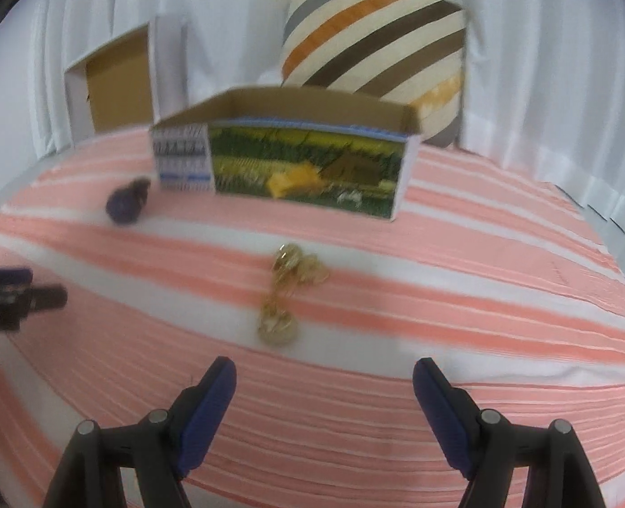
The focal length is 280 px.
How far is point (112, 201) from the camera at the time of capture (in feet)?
0.731

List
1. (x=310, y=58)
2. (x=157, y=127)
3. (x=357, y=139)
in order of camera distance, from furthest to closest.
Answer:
(x=310, y=58), (x=157, y=127), (x=357, y=139)

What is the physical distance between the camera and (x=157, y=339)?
14.3 centimetres

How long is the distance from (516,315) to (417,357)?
0.103 meters

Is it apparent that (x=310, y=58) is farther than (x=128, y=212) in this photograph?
Yes

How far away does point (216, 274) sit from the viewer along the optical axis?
7.43 inches

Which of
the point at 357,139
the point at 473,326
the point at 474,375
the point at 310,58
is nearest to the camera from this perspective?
the point at 474,375

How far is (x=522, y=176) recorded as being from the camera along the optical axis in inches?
18.36

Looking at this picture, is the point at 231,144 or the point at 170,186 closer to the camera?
the point at 231,144

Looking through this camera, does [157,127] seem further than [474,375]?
Yes

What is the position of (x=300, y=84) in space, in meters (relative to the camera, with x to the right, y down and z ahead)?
(-0.028, -0.350, 0.488)

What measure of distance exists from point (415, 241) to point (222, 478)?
0.224 m

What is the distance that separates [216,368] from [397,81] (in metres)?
0.547

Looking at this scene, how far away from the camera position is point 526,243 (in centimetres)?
25.3

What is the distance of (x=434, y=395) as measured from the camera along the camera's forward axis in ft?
0.267

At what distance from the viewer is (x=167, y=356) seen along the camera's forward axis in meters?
0.135

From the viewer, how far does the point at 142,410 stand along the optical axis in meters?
0.107

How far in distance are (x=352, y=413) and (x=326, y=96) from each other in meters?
0.393

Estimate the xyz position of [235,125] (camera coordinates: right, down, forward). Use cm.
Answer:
(-6.9, -11.8, 22.4)

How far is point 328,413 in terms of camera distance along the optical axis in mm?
117

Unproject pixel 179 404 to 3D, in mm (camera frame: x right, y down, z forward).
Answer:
(-44, 47, 72)

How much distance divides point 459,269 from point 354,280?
0.096 meters

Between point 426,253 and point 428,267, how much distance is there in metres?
0.018
